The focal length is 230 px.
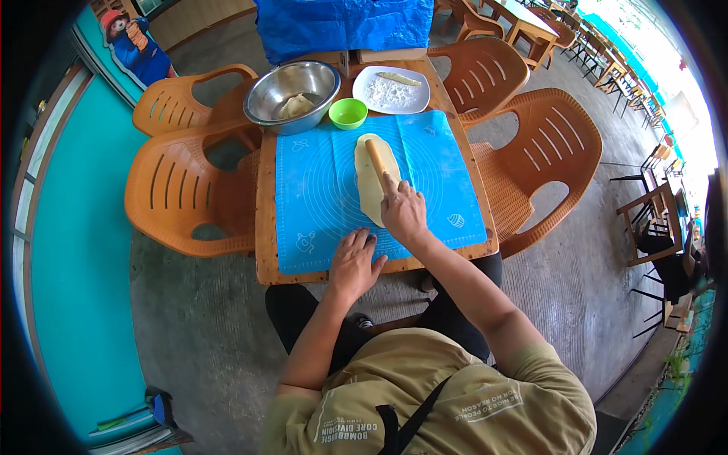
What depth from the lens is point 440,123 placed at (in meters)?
0.60

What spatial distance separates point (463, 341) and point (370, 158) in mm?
488

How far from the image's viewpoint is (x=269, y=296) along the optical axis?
624 millimetres

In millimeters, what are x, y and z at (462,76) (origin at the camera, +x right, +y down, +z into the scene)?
(470, -755, 928)

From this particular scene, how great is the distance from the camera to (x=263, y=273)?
496 mm

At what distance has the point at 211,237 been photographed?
1080mm

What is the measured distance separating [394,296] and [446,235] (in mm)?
618

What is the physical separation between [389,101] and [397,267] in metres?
0.48

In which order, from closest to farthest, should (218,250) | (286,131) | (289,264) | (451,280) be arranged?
(451,280)
(289,264)
(286,131)
(218,250)

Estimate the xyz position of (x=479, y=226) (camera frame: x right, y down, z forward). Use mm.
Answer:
(269, 1, 527)

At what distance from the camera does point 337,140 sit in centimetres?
58.5

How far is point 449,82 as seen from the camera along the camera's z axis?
1003 millimetres

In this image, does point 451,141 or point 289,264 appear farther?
point 451,141

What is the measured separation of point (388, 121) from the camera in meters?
0.61

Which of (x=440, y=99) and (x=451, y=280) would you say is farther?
(x=440, y=99)

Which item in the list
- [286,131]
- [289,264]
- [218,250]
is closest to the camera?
[289,264]

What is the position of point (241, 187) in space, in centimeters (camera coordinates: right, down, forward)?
(-56.2, -17.2, 90.5)

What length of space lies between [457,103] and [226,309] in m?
1.58

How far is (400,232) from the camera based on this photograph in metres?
0.44

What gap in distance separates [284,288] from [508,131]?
1626 mm

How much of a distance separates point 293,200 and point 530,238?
79.0 centimetres

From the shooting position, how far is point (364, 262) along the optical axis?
1.420ft
